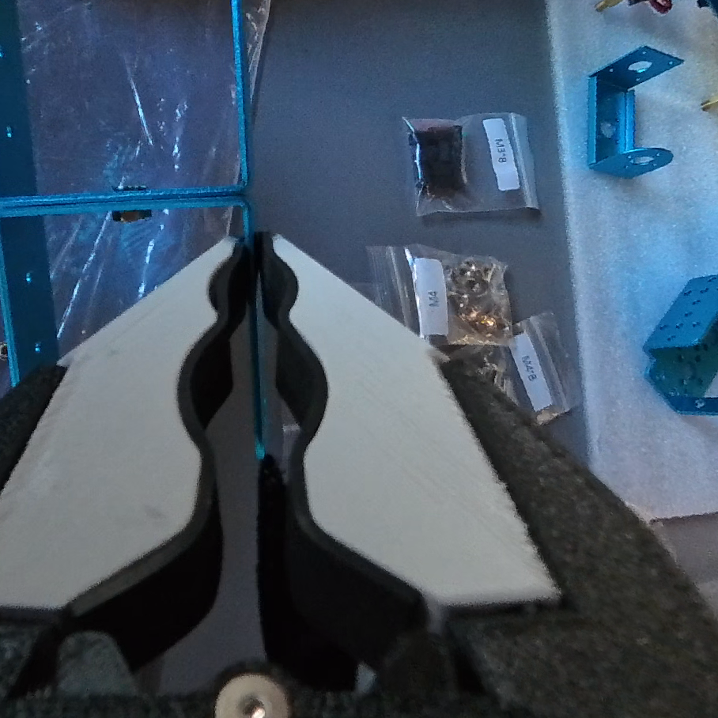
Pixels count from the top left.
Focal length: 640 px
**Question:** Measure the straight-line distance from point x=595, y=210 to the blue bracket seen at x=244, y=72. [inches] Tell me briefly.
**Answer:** Roughly 7.7 inches in a straight line.

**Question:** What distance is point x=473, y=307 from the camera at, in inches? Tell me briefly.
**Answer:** Maybe 10.0 inches.

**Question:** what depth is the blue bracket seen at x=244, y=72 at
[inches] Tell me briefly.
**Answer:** Depth: 5.2 inches.

